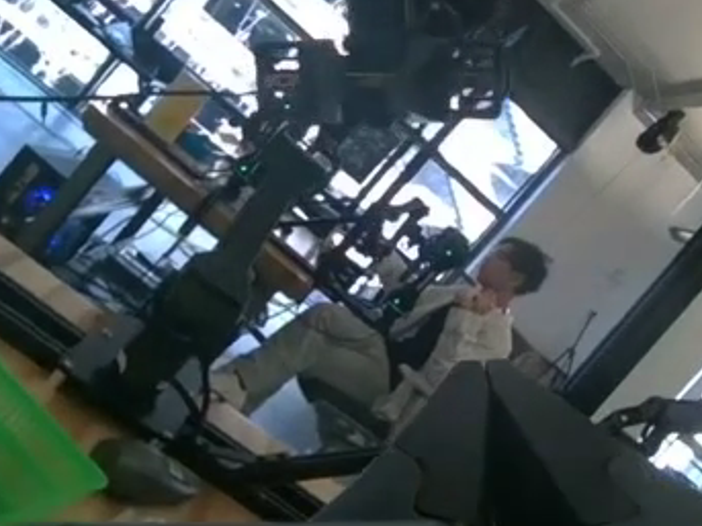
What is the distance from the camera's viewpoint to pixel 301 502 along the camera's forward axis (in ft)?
2.361

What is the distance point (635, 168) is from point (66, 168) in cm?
357.9

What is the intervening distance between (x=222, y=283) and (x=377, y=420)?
177.9cm

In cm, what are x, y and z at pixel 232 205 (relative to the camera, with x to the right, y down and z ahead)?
(-34.2, -16.8, 201.4)

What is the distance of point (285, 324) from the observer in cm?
229.1

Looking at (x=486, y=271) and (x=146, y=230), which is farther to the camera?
(x=146, y=230)

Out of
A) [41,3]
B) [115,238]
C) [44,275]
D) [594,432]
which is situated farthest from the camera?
[41,3]

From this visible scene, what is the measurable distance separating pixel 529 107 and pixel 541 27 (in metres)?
0.541

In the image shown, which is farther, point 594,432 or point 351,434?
point 351,434

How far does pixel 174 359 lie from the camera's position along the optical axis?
25.72 inches

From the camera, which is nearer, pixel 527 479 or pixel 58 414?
pixel 527 479

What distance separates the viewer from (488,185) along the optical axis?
4.438 meters

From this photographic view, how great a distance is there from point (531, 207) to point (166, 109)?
2.926 metres

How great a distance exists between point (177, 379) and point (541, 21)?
4362 millimetres

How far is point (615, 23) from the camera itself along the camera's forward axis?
4.086m

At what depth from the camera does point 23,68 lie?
4.062 m

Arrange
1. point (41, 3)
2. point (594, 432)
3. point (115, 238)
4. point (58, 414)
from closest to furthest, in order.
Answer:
point (594, 432) → point (58, 414) → point (115, 238) → point (41, 3)

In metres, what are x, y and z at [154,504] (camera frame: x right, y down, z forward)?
(-0.162, 0.203, 0.573)

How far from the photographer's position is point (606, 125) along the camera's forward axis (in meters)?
4.424

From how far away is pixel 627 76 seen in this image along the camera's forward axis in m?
4.351

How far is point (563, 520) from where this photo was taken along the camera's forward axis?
0.202 ft

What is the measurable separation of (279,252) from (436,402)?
6.515 feet

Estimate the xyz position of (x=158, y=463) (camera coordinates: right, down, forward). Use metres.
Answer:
(-0.159, 0.169, 0.576)
